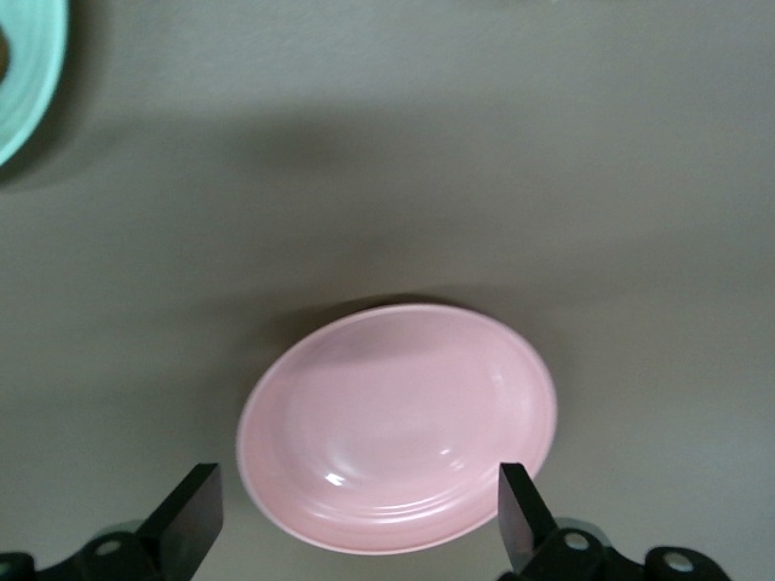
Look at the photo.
If the blue plate at (33,24) were slid straight up to the top edge of the photo, would it still be in the left half?
Answer:
yes
If the blue plate at (33,24) were shoved to the right across the picture, would it head toward the middle or the edge?
Answer:
the middle
